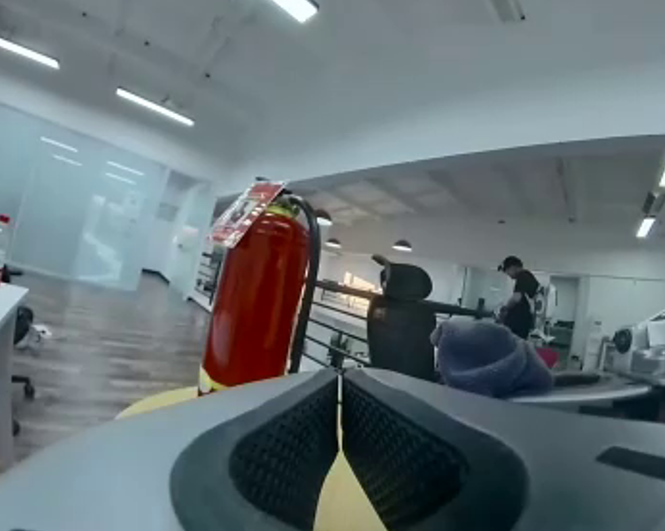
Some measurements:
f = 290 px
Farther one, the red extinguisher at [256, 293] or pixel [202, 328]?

pixel [202, 328]

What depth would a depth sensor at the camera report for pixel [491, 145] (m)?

about 1.9 metres

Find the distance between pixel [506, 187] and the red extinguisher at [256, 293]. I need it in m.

about 5.4 metres

